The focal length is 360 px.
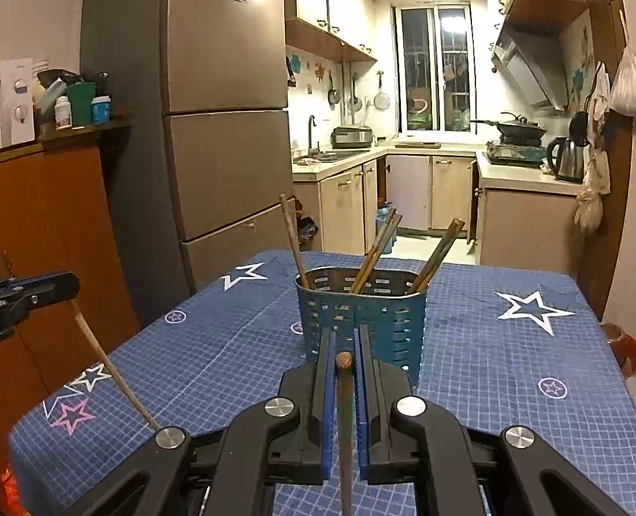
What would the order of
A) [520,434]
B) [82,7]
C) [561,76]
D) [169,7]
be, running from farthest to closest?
[561,76] → [82,7] → [169,7] → [520,434]

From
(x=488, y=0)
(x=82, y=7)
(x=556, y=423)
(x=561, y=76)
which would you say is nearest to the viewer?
(x=556, y=423)

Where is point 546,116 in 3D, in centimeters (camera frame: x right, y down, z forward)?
(163.5, -101.7, 203.0)

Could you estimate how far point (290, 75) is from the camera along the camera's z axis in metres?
2.414

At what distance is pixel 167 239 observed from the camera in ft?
3.199

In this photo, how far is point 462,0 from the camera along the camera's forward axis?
252.1 centimetres

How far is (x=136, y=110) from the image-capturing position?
88.4cm

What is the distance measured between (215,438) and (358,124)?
3.570 metres

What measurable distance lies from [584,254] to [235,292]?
1.500 meters

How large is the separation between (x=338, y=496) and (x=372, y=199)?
2.494m

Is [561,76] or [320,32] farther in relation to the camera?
[320,32]

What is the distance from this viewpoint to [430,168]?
2.829 meters

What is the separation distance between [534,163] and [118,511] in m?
2.236

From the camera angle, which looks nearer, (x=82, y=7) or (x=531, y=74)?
(x=82, y=7)

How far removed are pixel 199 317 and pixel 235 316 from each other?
0.072 m

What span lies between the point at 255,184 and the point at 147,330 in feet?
2.273

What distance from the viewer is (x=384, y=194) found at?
119.60 inches

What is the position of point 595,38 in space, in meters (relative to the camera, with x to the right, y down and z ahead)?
(1.141, -0.909, 0.922)

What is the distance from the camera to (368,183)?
2.546 m

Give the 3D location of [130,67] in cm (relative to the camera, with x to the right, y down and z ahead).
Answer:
(-57.1, -55.7, 84.5)

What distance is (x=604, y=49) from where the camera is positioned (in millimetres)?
861

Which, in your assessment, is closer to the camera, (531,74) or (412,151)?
(531,74)

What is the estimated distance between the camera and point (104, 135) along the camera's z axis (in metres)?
0.987
